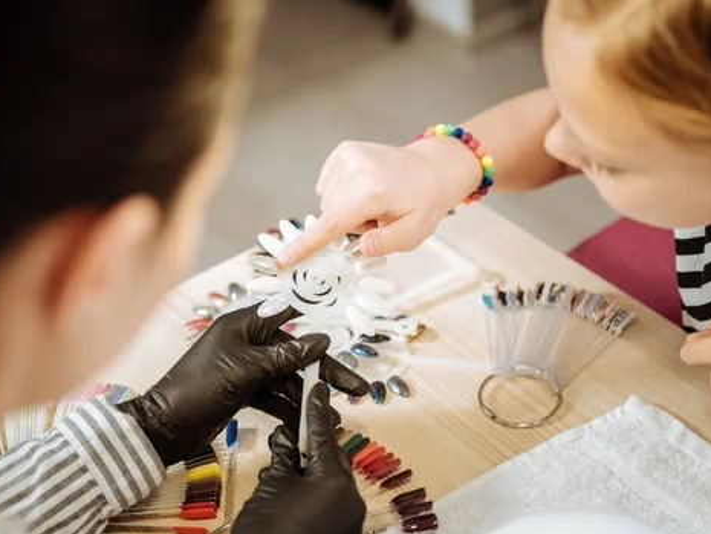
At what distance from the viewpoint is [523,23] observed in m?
2.64

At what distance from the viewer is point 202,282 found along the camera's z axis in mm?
1014

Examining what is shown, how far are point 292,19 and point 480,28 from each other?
58cm

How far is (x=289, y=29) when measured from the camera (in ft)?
9.11

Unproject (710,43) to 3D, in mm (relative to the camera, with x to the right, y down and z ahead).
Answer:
(208, -131, 564)

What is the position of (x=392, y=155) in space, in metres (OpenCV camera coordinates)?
(0.04, -0.11, 0.95)

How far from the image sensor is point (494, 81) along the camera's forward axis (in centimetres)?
244

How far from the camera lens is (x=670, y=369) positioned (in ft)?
2.84

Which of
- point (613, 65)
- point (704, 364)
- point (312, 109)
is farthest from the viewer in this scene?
point (312, 109)

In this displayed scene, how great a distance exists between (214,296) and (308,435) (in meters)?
0.27

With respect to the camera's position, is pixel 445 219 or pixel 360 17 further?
pixel 360 17

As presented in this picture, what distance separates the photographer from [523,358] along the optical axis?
881 millimetres

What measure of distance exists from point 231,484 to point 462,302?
304 millimetres

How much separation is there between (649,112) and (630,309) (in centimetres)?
36

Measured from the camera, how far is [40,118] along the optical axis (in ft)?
1.18

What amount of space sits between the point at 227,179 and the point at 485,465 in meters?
1.54

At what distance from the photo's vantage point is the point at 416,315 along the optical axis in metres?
0.95

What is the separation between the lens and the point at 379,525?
755 millimetres

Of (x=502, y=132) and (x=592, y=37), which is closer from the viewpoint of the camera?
(x=592, y=37)

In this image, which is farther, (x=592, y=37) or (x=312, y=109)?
(x=312, y=109)

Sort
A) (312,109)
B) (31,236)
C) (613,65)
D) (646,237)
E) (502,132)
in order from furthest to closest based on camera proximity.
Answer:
(312,109)
(646,237)
(502,132)
(613,65)
(31,236)

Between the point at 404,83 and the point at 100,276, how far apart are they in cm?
212

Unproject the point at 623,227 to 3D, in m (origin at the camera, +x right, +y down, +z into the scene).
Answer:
(0.35, -0.05, 1.25)
